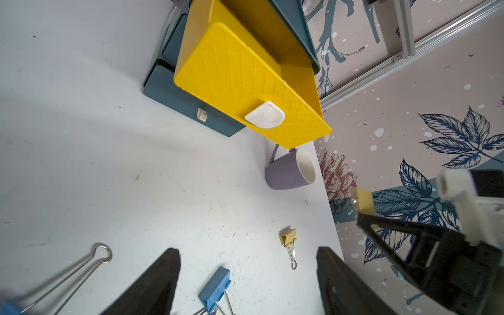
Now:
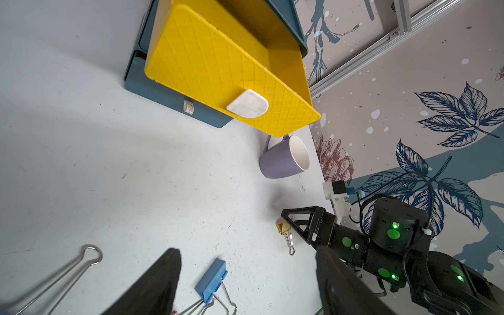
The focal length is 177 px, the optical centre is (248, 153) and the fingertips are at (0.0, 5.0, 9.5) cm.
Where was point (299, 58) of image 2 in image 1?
[312, 75]
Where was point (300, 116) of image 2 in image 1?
[312, 129]
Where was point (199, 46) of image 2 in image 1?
[228, 59]
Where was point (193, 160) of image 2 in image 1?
[203, 166]
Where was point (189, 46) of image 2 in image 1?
[219, 59]
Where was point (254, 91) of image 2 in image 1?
[273, 103]
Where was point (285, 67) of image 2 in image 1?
[297, 82]
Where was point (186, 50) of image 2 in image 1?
[216, 62]
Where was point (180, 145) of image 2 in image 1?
[191, 151]
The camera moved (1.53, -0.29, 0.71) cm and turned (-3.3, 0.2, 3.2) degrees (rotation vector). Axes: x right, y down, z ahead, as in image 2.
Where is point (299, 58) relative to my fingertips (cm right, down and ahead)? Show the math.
Match in image 1: (312, 75)
Lens distortion: small
Without the rotation = (312, 75) rotated by (3.3, -0.2, -3.2) degrees = (308, 59)
Disparity in x = 308 − 299 = 9 px, too small to triangulate
Estimated depth ≈ 26.0 cm
Right of the camera ≈ 7.5 cm
Down from the camera ≈ -13.1 cm
From the fingertips = (right, down, depth) − fingertips = (7.5, -13.1, 26.0) − (0.0, 5.0, 9.5) = (7.5, -18.1, 16.5) cm
Would closing now pinch that exact spot? no
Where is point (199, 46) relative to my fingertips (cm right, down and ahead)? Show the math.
Match in image 1: (228, 59)
Lens distortion: small
Without the rotation = (228, 59) rotated by (3.3, -0.2, -3.2) degrees = (221, 47)
Disparity in x = 221 − 199 = 22 px
Pixels from centre = 221 − 248 = -27 px
Depth = (focal length × move right − pixels from centre × move ahead) / disparity = (177 × 1.53 − (-27) × 0.71) / 22 = (270.81 − (-19.17)) / 22 = 289.98 / 22 = 13.2 cm
Right of the camera ≈ -3.7 cm
Down from the camera ≈ -7.5 cm
From the fingertips = (right, down, depth) − fingertips = (-3.7, -7.5, 13.2) − (0.0, 5.0, 9.5) = (-3.7, -12.5, 3.7) cm
Would closing now pinch that exact spot? no
